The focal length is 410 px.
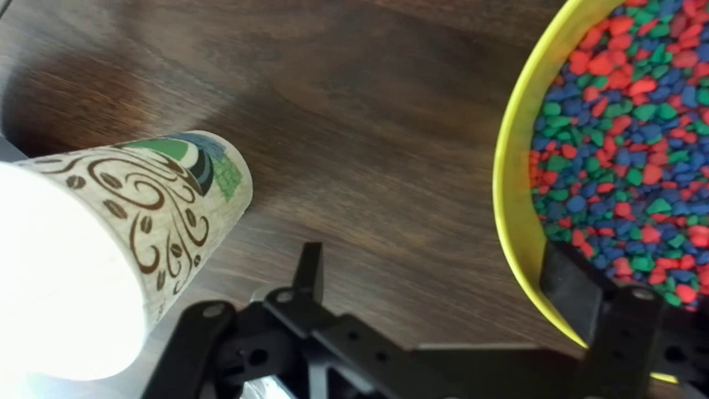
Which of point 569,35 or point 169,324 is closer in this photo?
point 569,35

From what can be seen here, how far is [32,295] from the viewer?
0.134m

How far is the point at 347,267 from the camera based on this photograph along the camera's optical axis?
24.3cm

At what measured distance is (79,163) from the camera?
0.139m

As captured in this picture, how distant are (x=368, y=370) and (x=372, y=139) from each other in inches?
5.73

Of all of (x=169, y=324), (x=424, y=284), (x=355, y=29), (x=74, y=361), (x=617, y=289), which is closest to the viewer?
(x=617, y=289)

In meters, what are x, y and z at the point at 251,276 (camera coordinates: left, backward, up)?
(0.068, -0.261, -0.047)

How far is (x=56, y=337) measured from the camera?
0.139 meters

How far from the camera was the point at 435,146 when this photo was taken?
205 millimetres

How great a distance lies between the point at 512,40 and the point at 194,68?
0.160 m

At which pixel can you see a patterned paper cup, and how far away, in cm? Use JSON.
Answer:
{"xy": [165, 204], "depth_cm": 15.4}

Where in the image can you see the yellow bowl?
(512, 204)

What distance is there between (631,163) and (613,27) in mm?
61

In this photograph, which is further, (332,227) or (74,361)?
(332,227)

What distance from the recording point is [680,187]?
0.186 m

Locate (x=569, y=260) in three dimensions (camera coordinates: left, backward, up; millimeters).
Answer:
(-73, -140, -20)

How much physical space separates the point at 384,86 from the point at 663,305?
141 mm

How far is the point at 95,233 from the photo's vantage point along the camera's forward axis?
4.87 inches

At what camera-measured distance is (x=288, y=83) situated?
0.683 ft
